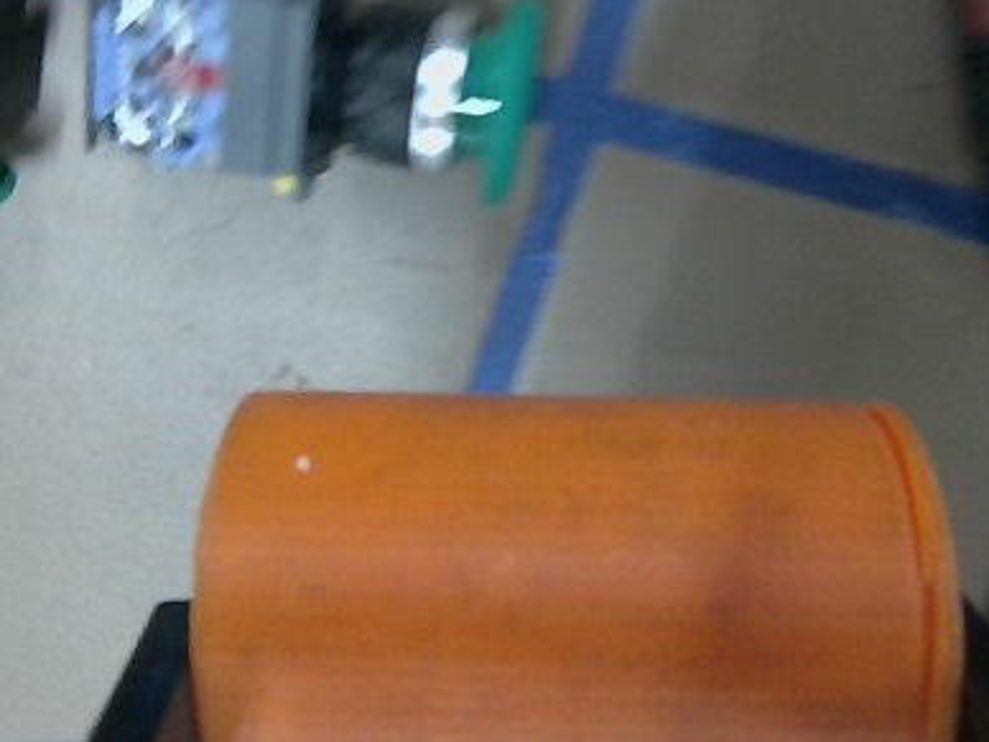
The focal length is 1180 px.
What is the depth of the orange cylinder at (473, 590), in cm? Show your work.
Actual size ≈ 8.1 cm
Edge pixels: (196, 582), (955, 606)
Size in pixels = sqrt((955 - 196)^2 + (606 - 582)^2) = 759 px
Depth = focal length * actual size / size in pixels = 1180 * 8.1 / 759 = 12.6 cm
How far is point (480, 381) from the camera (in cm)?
25.5
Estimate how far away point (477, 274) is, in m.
0.247
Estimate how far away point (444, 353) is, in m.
0.254
